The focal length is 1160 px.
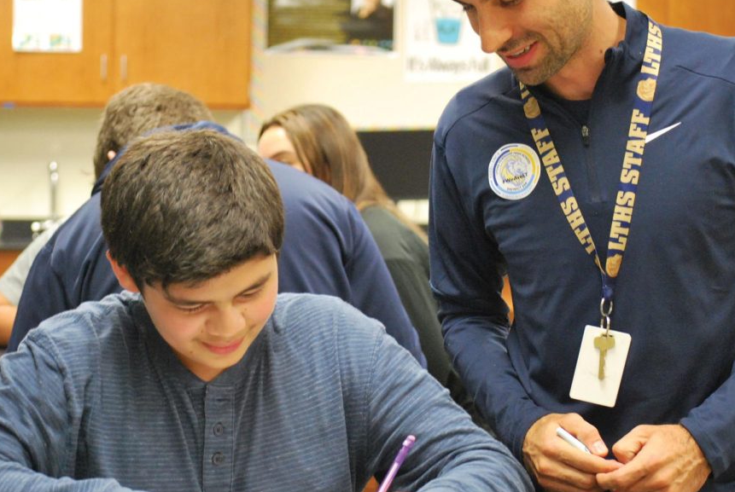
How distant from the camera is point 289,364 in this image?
4.89 ft

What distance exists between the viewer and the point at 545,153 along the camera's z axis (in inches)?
61.7

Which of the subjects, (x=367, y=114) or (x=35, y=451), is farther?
(x=367, y=114)

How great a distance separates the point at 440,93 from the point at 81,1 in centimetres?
213

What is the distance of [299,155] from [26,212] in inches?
156

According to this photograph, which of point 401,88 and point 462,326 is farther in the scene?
point 401,88

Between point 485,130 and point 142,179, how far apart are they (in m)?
0.53

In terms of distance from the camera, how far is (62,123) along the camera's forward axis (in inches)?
263

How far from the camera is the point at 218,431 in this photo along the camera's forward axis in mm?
1410

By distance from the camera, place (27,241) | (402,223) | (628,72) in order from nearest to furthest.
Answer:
(628,72) → (402,223) → (27,241)

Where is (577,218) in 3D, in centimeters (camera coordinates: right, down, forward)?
(28, -4, 153)

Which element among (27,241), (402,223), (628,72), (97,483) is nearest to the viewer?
(97,483)

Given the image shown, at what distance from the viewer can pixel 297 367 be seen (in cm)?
149

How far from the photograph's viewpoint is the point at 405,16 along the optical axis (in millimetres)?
6777

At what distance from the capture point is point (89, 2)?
625 cm

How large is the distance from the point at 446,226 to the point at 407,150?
15.0ft

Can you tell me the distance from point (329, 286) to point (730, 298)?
91 cm

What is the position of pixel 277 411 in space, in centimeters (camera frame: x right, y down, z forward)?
(-11, 21, 146)

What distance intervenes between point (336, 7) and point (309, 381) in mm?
5446

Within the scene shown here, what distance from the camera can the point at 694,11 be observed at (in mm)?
6689

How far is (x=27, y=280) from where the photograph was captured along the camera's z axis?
219cm

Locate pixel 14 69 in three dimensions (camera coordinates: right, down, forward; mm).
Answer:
(-1923, -964, 6246)
